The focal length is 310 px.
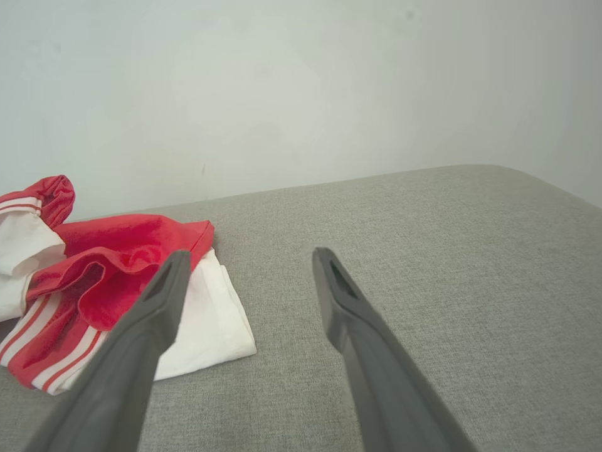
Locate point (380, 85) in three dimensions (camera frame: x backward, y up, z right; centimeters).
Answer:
(-57.6, 24.3, 13.7)

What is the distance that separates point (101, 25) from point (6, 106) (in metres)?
0.238

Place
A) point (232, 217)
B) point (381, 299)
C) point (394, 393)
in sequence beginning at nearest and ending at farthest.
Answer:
point (394, 393), point (381, 299), point (232, 217)

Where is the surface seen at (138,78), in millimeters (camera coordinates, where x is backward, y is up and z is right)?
(-521, 257, -280)

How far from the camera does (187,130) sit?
1.863ft

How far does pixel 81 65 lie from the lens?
499mm

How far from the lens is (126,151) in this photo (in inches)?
22.38

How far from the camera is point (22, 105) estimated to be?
1.667 ft

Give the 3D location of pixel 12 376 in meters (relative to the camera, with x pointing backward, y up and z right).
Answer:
(-0.186, -0.108, -0.208)

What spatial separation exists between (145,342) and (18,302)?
221 mm

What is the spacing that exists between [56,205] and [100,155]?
1.163 ft

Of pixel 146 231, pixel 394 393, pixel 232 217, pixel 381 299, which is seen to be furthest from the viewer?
pixel 232 217

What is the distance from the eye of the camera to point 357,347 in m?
0.074

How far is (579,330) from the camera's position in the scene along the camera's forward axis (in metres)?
0.206

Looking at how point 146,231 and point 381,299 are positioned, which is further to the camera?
point 146,231

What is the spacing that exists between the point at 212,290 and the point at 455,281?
0.187m

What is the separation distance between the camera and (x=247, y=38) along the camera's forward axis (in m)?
0.520

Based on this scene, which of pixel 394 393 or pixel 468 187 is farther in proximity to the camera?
pixel 468 187

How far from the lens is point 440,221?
32.8cm

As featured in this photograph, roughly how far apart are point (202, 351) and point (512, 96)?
680 mm

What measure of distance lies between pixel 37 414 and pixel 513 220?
1.393 feet

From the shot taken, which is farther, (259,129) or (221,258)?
(259,129)

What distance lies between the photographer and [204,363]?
18.8cm
